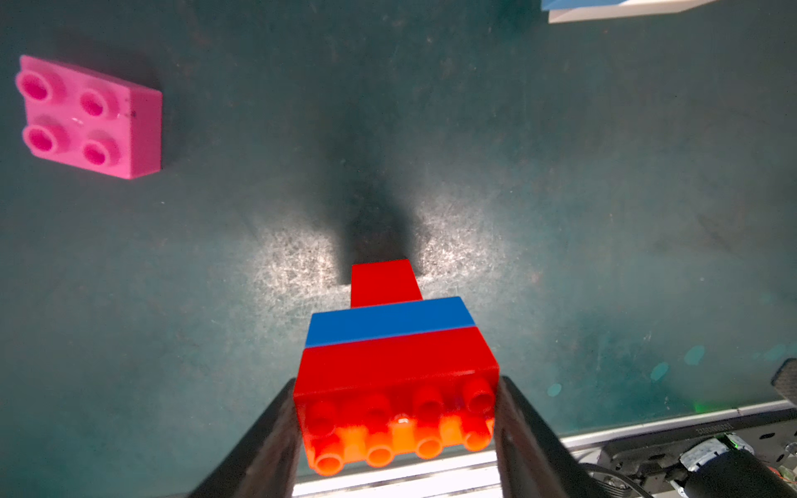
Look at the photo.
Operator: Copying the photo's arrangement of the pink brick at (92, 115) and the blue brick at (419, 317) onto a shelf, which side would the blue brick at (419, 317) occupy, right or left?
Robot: right
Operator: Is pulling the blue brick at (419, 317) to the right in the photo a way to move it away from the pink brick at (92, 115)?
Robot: yes
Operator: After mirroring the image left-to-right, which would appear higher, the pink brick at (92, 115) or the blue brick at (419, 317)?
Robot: the pink brick
